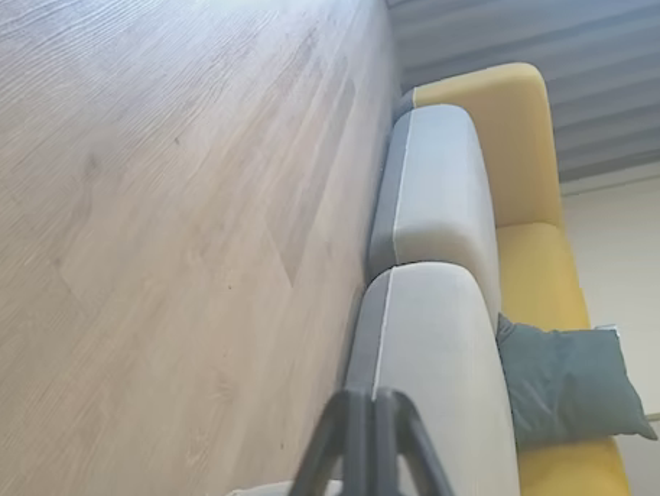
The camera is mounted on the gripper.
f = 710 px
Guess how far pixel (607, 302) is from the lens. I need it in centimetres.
Its depth is about 297.3 centimetres.
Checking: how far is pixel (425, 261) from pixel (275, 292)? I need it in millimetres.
746 millimetres or so.
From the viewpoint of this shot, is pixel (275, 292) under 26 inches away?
no
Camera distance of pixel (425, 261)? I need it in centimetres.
Roughly 203.5 centimetres.
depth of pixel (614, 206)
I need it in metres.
3.609 metres from the camera.
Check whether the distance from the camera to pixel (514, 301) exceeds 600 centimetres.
no
